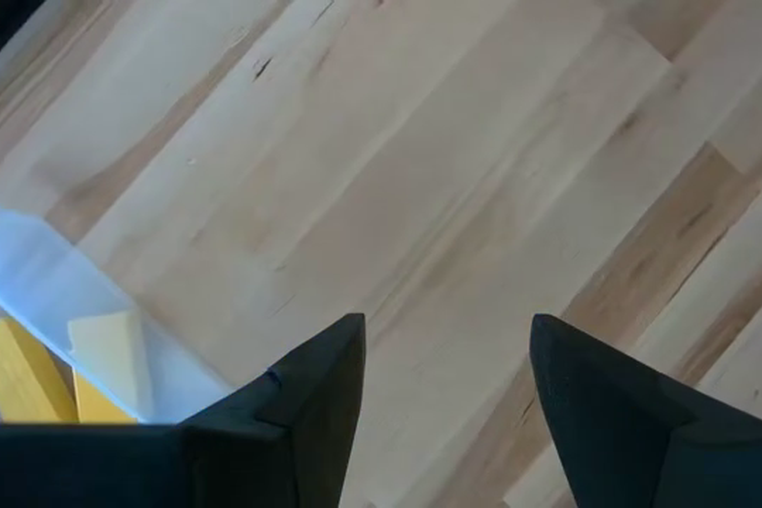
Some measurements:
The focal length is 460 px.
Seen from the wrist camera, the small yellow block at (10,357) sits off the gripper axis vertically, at seven centimetres down.
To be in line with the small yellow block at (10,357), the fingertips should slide twenty-one centimetres left.
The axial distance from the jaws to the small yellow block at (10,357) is nine centimetres.
